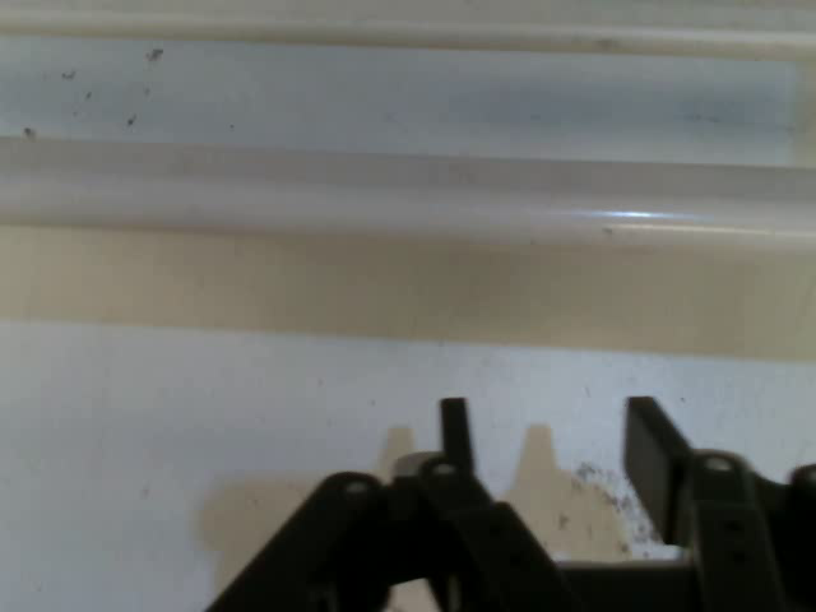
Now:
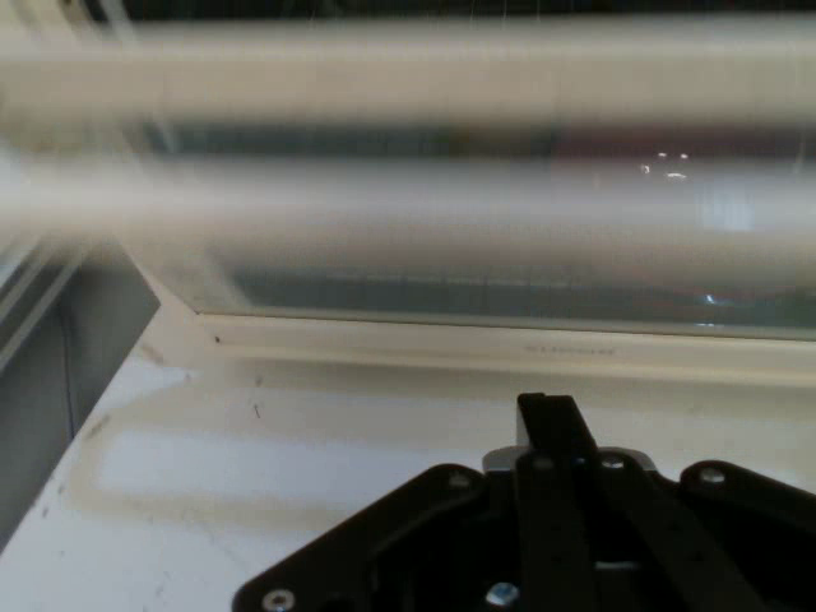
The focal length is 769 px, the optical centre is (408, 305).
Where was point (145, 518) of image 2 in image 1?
out of view
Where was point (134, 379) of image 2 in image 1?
out of view
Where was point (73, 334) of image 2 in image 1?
out of view
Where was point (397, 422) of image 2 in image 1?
out of view
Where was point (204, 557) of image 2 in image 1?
out of view
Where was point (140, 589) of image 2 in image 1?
out of view
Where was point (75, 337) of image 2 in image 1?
out of view
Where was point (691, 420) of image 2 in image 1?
out of view
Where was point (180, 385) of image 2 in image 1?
out of view
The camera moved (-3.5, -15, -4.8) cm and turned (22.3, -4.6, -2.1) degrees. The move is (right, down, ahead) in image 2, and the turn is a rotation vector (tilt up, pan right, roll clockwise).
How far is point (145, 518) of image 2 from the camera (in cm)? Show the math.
In image 1: out of view, so can't triangulate
Estimated depth: about 37.3 cm
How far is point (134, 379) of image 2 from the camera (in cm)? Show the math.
In image 1: out of view, so can't triangulate
Estimated depth: about 43.5 cm
